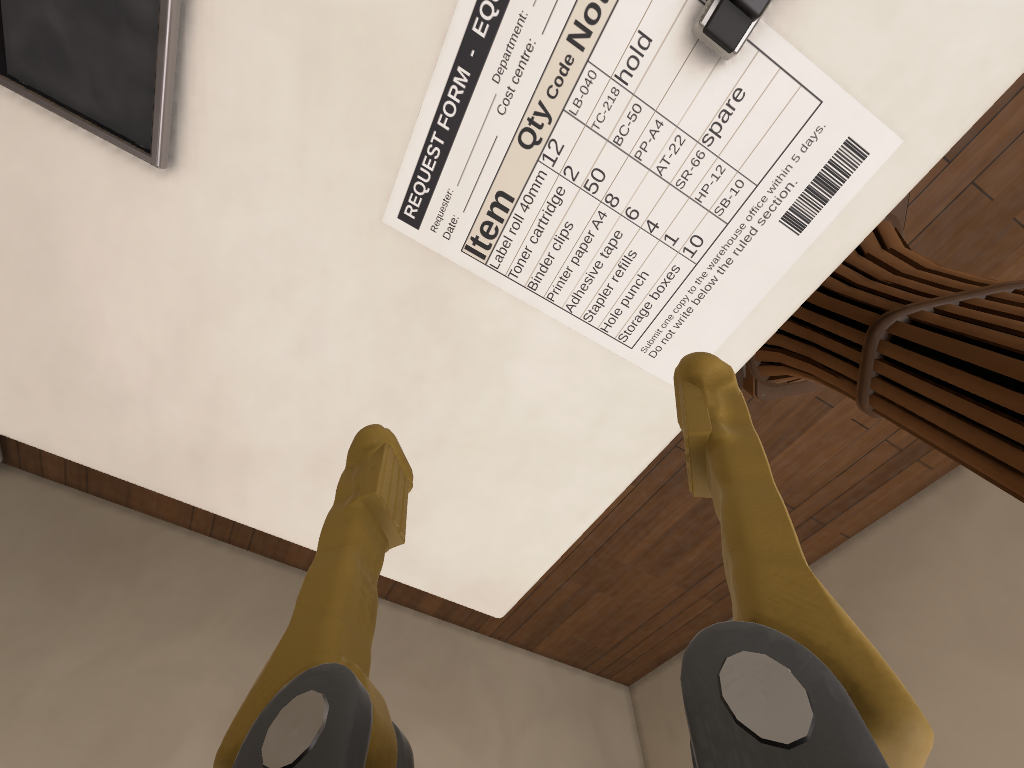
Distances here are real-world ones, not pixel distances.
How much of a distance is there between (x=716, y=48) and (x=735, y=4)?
1.09 inches

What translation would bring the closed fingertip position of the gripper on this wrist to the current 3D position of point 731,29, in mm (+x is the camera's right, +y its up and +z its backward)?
(163, 289, -147)

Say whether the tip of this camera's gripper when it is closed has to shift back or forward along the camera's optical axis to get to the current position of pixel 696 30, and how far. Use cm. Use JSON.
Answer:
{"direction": "forward", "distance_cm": 16.1}

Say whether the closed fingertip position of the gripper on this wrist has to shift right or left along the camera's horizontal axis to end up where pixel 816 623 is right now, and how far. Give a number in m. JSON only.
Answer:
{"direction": "right", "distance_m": 0.034}

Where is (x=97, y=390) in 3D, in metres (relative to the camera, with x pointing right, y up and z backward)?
(-0.568, -0.009, -0.498)

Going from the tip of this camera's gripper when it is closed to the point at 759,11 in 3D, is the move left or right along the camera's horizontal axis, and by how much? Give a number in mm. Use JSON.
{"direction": "right", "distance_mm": 179}

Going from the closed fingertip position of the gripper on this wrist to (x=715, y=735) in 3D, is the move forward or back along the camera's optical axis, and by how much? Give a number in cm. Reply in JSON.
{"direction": "back", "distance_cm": 9.4}

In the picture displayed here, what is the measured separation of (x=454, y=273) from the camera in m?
0.41

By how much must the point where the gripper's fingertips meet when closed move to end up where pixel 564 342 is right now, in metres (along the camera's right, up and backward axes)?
(0.056, 0.064, -0.301)

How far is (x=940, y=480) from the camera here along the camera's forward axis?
1402 mm

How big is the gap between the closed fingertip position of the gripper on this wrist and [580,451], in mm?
394

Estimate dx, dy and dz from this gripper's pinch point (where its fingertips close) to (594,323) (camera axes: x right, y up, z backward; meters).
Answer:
(0.089, 0.085, -0.287)

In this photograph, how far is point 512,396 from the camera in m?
0.47

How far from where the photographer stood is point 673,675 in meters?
2.00

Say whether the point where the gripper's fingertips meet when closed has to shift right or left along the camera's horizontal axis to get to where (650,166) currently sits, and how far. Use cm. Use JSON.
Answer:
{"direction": "right", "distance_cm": 12.6}

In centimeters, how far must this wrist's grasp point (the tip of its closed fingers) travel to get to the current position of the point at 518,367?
32.1

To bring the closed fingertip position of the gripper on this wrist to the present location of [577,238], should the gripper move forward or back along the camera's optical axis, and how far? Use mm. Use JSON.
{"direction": "forward", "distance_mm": 246}

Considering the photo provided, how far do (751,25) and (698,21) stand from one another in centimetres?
4.1

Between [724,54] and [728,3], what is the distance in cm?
3.3

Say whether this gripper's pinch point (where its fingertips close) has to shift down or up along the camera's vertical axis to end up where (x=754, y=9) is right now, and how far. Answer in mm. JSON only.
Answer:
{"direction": "up", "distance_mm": 295}
